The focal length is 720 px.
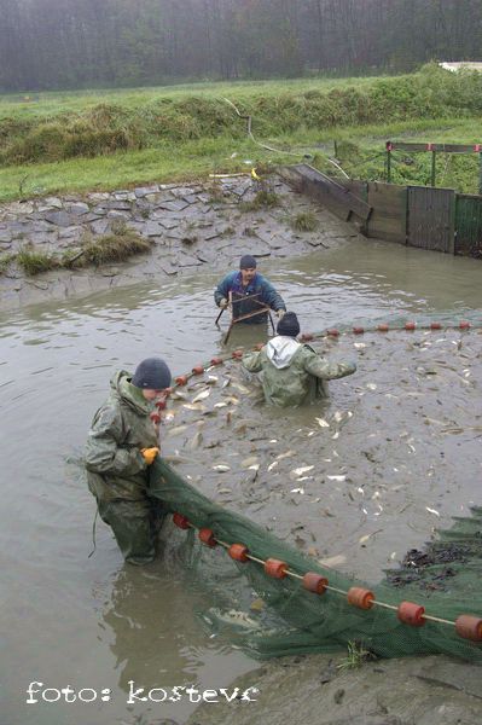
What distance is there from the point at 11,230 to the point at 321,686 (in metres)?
13.6

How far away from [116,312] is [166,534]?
7.61 meters

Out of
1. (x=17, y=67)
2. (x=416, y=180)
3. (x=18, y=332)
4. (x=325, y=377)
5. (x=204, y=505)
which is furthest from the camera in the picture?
(x=17, y=67)

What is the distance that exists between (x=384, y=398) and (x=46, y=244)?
974 cm

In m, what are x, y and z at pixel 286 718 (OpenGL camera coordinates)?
(0.25, -1.97, -3.98)

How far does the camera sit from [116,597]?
5555mm

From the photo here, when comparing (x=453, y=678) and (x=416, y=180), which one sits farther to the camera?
(x=416, y=180)

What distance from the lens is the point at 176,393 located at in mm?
8930

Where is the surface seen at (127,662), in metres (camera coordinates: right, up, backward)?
(-0.77, -2.05, -4.89)

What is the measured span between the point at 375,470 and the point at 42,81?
1506 inches

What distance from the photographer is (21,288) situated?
14.2 metres

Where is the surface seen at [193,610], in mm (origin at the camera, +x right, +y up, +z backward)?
(-348, -1832, -5301)

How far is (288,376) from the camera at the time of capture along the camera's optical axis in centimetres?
798

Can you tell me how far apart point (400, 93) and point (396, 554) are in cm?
2497

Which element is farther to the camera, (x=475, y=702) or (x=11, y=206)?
(x=11, y=206)

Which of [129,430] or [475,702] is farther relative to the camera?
[129,430]

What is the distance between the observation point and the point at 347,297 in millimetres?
13117

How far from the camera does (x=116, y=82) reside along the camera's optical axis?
3941 cm

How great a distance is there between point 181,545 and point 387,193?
42.9 ft

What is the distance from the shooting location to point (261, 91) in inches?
967

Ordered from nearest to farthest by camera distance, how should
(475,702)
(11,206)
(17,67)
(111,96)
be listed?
(475,702), (11,206), (111,96), (17,67)

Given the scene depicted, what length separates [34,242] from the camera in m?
15.5

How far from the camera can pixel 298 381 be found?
26.1 ft
